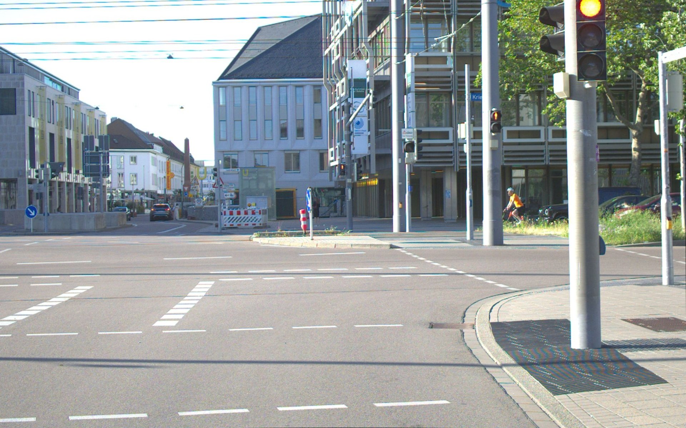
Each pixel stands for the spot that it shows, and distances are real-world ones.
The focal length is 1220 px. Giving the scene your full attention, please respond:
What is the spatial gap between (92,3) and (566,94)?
33636 millimetres

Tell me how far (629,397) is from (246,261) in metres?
16.6

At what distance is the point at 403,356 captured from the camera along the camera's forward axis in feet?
36.8

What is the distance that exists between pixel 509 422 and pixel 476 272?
1390cm

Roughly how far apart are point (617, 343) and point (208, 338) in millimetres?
4082

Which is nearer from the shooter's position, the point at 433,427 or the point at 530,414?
the point at 433,427

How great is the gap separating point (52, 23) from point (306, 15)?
24.8ft

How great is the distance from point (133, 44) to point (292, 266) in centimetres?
1242

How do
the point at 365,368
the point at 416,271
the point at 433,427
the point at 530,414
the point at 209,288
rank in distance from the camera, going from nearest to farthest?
the point at 433,427
the point at 530,414
the point at 365,368
the point at 209,288
the point at 416,271

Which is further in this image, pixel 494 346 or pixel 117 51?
pixel 117 51

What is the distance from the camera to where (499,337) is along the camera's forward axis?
492 inches

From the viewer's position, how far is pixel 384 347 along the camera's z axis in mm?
11866

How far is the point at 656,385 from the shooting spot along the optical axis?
922 centimetres

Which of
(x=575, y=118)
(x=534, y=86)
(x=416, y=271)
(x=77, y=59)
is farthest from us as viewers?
(x=575, y=118)

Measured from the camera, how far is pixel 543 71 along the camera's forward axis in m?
58.2

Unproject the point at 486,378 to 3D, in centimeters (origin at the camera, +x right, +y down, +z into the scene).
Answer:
(118, 136, 992)

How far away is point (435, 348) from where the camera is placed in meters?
11.7

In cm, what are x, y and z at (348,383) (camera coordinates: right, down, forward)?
(7, 137, 967)

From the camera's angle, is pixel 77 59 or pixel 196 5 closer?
pixel 196 5

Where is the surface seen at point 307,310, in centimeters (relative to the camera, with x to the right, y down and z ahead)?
(-42, 126, 1539)

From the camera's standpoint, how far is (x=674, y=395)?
29.0 feet

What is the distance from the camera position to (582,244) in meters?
29.6

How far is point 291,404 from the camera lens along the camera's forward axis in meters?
8.67
